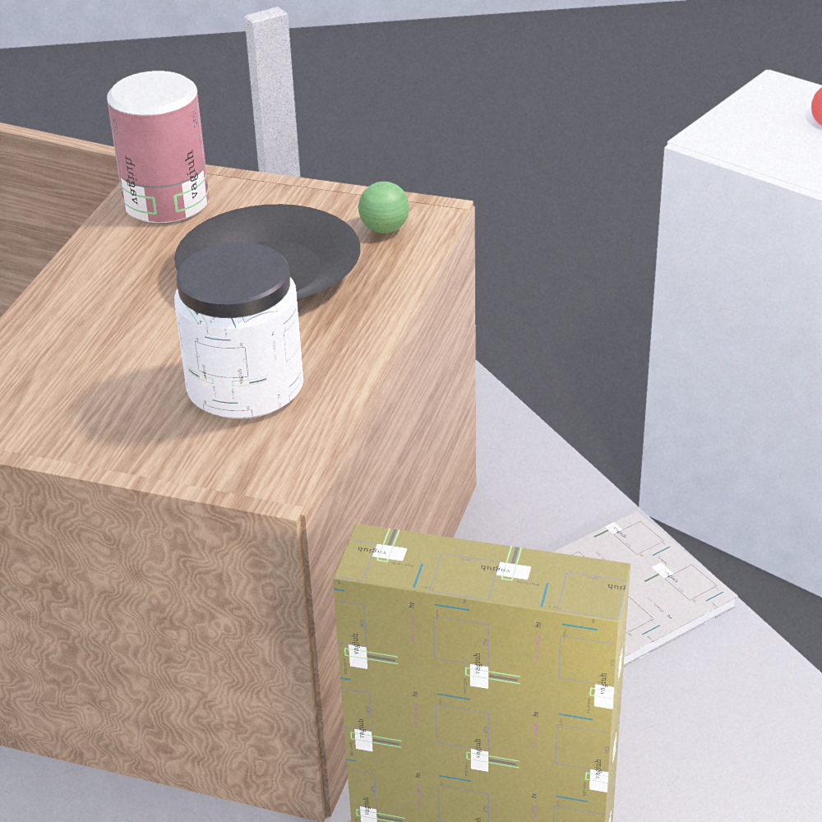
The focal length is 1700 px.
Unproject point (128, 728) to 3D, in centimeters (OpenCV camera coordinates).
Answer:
(-22.1, 24.9, 132.7)

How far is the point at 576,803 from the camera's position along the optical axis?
1181 millimetres

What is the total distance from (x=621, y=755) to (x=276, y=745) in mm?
285

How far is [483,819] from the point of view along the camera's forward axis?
47.90 inches

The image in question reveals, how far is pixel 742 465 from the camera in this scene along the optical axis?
8.602 feet

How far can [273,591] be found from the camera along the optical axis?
1.181 metres

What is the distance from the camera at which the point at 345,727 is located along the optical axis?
119.2 cm

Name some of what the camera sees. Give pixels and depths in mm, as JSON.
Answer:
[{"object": "can", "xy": [159, 146], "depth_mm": 1392}, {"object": "jar", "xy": [238, 330], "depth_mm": 1169}]

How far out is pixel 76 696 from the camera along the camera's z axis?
4.342 ft

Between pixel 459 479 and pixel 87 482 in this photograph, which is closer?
pixel 87 482

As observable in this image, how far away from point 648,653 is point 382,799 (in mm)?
327

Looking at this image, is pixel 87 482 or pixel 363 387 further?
pixel 363 387

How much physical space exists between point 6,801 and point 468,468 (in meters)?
0.517

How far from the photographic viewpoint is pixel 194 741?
1.311 meters

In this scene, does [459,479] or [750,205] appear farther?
[750,205]

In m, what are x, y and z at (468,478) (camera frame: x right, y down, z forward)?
(0.055, 0.064, 1.605)

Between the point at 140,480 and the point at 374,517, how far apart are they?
211mm

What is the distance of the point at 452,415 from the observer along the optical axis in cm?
149.9
